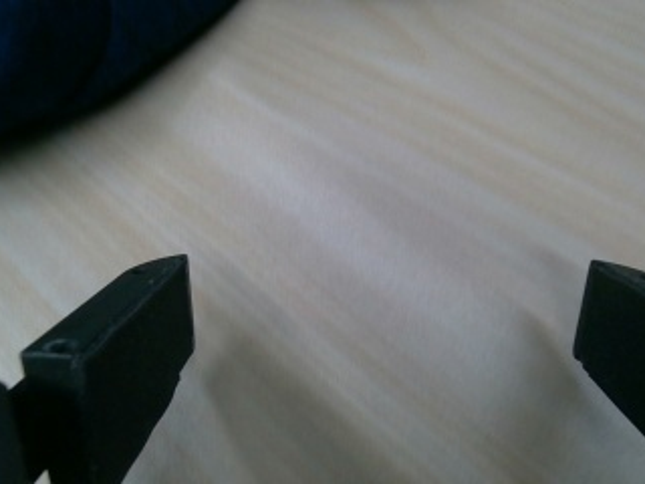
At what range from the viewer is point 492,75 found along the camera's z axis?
0.468 feet

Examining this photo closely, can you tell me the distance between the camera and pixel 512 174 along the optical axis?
12.6 centimetres

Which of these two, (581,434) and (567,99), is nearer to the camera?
(581,434)

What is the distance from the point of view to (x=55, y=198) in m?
0.134

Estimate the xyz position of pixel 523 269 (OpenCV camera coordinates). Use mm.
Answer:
(53, 7, 114)

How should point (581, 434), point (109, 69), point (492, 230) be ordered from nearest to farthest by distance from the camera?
point (581, 434), point (492, 230), point (109, 69)

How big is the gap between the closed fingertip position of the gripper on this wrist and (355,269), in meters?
0.007

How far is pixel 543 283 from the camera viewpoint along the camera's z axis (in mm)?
112

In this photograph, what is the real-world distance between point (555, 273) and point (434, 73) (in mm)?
76

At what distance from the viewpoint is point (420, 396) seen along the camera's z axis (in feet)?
0.338

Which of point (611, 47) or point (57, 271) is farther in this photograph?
point (611, 47)

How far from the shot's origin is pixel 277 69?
15.0 cm

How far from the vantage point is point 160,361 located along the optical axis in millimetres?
76

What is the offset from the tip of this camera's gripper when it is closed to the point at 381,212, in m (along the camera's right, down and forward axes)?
(0.004, -0.015, 0.012)

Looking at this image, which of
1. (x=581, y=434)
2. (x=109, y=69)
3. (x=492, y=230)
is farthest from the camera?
(x=109, y=69)

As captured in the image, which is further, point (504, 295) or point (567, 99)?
point (567, 99)

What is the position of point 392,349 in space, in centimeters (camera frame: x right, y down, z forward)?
(1.7, 2.7, 10.8)

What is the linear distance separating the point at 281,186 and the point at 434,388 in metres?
0.070

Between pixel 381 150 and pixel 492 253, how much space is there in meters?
0.045

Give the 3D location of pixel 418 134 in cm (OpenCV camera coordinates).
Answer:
(3.0, -3.3, 13.5)

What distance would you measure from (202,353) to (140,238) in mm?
39

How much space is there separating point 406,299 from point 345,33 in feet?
0.325

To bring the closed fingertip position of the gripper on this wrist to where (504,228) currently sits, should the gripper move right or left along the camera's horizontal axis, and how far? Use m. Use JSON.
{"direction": "right", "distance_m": 0.037}

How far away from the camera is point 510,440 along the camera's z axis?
9.8 cm

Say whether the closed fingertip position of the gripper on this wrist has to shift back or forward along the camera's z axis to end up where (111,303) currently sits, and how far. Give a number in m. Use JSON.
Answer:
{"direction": "back", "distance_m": 0.043}

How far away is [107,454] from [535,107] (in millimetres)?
142

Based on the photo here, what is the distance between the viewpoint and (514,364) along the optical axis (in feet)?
0.343
